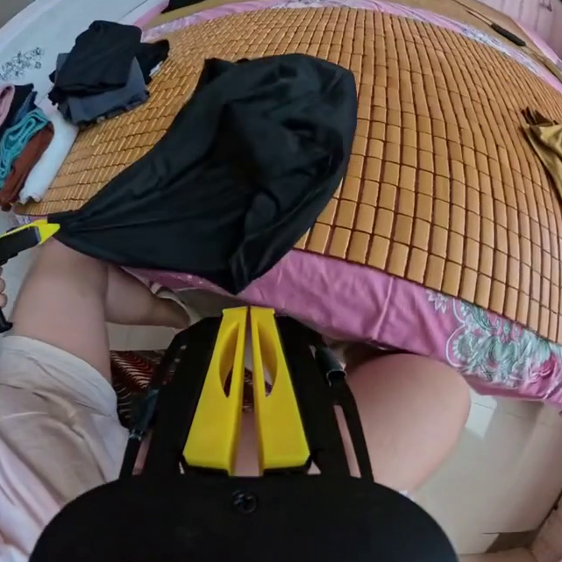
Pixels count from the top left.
> Which is further into the scene, pixel (226, 198) or pixel (289, 405)?
A. pixel (226, 198)
B. pixel (289, 405)
A.
> How far from pixel (93, 387) is pixel (289, 405)?
A. 33.6 centimeters
B. 61.8 centimeters
A.
> Distance of the black short sleeve at (236, 160) from the lens?
A. 11.7 centimeters
B. 16.5 centimeters
C. 32.9 centimeters
D. 23.3 centimeters
C.
